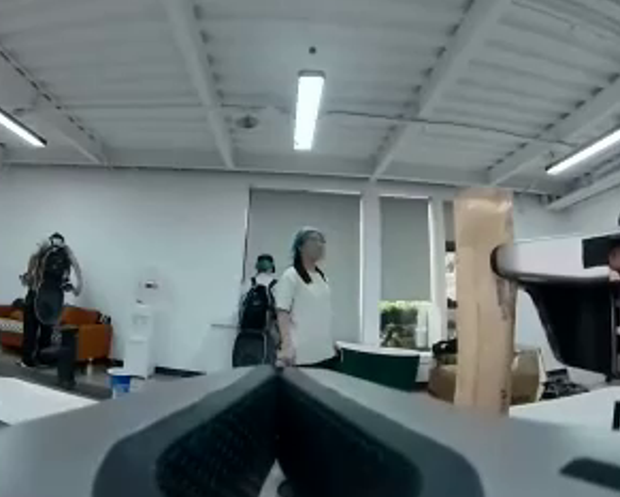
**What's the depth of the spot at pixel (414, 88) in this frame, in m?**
2.666 meters

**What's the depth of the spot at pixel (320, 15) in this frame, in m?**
1.874 meters

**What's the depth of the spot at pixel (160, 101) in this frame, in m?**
2.860 meters

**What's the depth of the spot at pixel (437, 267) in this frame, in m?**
4.439 meters

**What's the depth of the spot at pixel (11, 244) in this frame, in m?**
3.628 meters

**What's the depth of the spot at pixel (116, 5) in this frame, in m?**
1.628 meters

